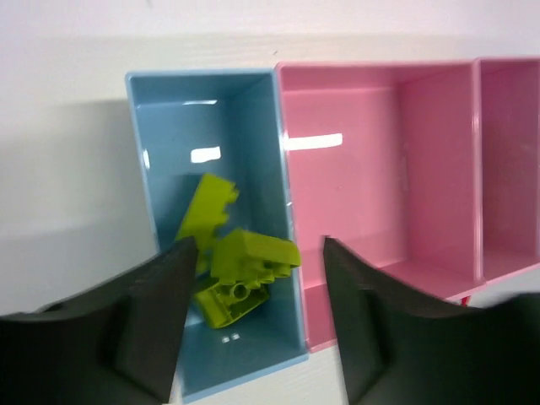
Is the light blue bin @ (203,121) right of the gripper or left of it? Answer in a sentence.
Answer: Aligning the TCP with the light blue bin @ (203,121) requires a shift to the left.
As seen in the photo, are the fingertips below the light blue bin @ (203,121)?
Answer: Yes.
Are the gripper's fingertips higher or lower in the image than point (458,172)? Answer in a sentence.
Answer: The gripper's fingertips are lower in the image.
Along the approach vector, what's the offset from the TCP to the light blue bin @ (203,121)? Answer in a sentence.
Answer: Projected onto the approach axis, the distance from the fingertips to the light blue bin @ (203,121) comes to 4.2 inches.
